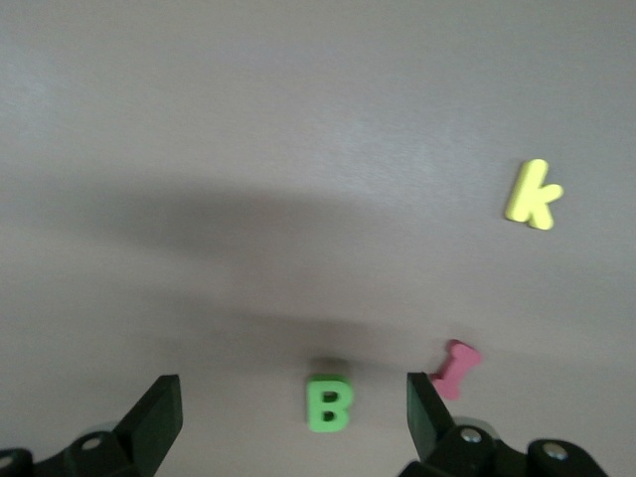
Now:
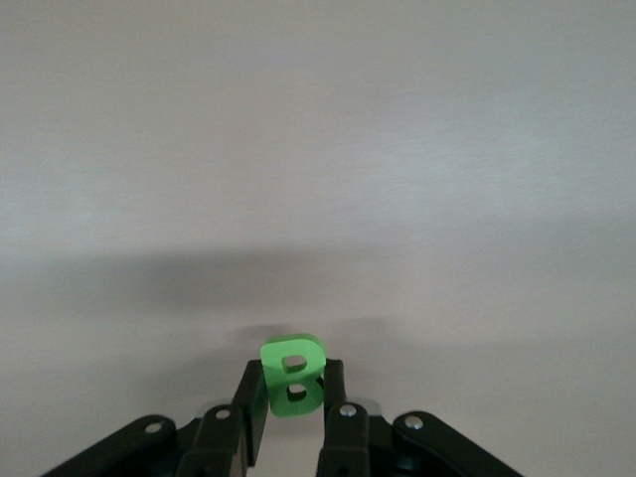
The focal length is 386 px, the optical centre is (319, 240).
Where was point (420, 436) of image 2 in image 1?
on the gripper
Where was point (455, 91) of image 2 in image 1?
[138, 36]
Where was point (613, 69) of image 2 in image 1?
[293, 53]
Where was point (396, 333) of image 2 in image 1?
[43, 251]
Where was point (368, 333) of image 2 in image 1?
[18, 245]
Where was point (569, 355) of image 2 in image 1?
[197, 309]
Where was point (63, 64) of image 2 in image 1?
out of view
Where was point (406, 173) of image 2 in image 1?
[77, 105]
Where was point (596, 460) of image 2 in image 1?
[202, 403]
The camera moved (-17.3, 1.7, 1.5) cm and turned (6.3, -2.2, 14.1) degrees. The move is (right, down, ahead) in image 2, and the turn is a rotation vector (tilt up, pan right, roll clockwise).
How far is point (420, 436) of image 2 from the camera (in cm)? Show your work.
Match in image 1: it moves with the camera, so can't triangulate
Depth ≈ 10.2 cm
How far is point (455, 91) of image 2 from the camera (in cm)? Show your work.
Match in image 1: (138, 36)
Lens distortion: small
Without the rotation = (138, 36) rotated by (-6.3, 2.2, -14.1) degrees = (127, 135)
Disparity in x = 127 − 455 = -328 px
Pixels from centre = 127 − 319 = -192 px
Depth = (focal length × move right − pixels from centre × move ahead) ÷ disparity = (386 × (-17.3) − (-192) × 1.5) ÷ (-328) = (-6677.8 − (-288)) ÷ (-328) = -6389.8 ÷ (-328) = 19.5 cm
